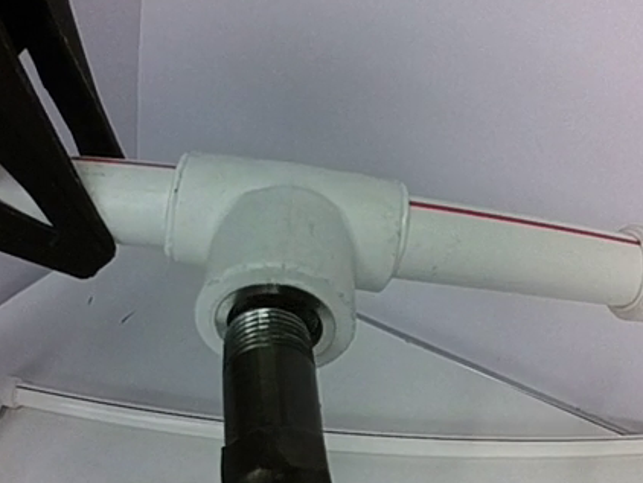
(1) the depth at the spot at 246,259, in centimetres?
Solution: about 11.2 cm
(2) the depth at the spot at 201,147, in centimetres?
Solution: about 73.4 cm
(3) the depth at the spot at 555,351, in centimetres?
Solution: about 63.1 cm
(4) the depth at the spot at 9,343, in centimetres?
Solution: about 55.5 cm
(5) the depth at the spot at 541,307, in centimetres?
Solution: about 61.5 cm
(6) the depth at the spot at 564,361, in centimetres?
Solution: about 63.0 cm
